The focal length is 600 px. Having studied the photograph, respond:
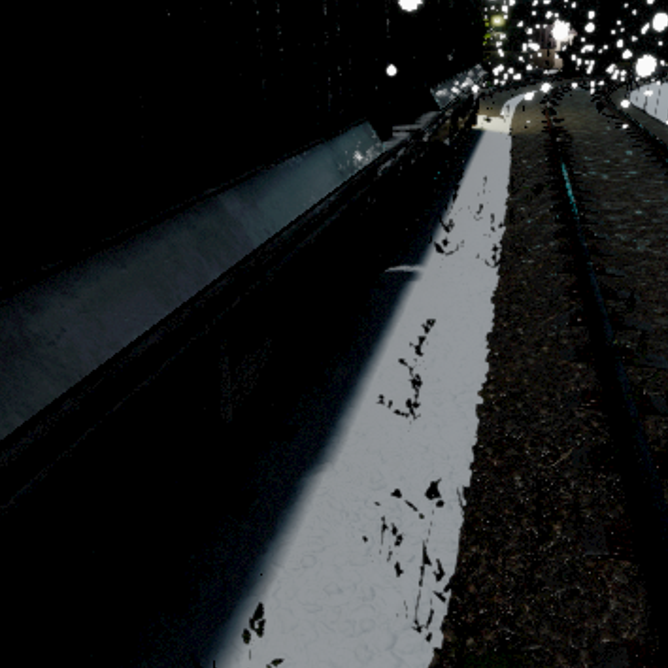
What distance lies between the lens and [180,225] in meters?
2.28

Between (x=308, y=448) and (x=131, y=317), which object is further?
(x=308, y=448)

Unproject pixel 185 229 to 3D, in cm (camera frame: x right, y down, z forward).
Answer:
(-53, -37, 230)

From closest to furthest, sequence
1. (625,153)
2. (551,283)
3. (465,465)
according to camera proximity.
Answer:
(465,465) < (551,283) < (625,153)

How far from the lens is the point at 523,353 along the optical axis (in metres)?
4.97

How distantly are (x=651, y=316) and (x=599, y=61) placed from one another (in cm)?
4232

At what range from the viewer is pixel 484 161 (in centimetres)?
1341

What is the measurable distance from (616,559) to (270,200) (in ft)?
7.82

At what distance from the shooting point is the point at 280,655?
2.38m

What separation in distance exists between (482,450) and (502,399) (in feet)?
2.19

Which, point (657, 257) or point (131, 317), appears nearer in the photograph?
point (131, 317)

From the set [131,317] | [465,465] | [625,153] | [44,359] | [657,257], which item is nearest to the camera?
[44,359]

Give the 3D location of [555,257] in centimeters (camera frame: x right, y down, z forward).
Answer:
(258, -85, 709)

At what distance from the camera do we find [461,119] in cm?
1198

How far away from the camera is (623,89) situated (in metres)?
31.2

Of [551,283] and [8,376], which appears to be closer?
[8,376]

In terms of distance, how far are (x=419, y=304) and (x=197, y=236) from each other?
3843 mm

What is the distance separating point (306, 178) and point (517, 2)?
6183 centimetres

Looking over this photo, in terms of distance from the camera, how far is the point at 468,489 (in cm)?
346

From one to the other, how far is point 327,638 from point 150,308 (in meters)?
1.60

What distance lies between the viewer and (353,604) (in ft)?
8.68

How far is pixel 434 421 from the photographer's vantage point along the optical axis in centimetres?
409

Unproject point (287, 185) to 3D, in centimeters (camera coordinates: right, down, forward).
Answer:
(-23, -72, 320)
